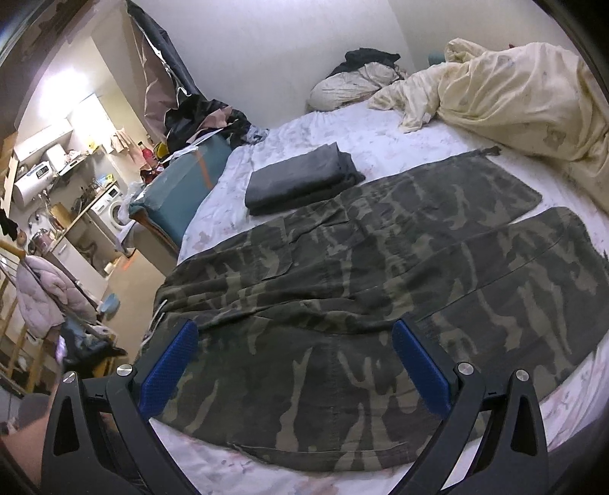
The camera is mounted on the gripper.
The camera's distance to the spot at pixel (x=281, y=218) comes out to 21in.
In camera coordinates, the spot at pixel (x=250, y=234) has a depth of 21in.
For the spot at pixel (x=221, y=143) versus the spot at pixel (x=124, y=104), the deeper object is the spot at pixel (x=124, y=104).
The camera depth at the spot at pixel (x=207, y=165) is 38in.
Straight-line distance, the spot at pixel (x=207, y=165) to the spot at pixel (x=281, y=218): 25in.
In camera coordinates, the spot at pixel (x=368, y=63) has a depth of 43in.
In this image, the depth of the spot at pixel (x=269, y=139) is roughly 48in.
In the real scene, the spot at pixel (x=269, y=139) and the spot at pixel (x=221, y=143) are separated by 11in, point to point.
